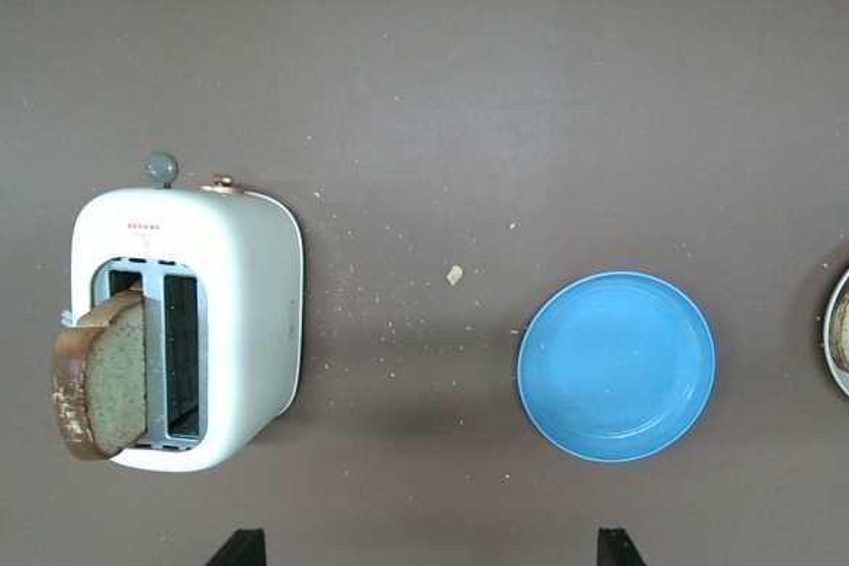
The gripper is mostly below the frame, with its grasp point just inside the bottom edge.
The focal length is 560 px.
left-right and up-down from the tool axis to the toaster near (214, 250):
left 7.0 inches / up 3.8 inches
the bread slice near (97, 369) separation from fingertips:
12.4 inches
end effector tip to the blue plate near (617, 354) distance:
17.6 inches
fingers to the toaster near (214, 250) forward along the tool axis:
10.1 inches
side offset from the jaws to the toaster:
left 7.0 inches
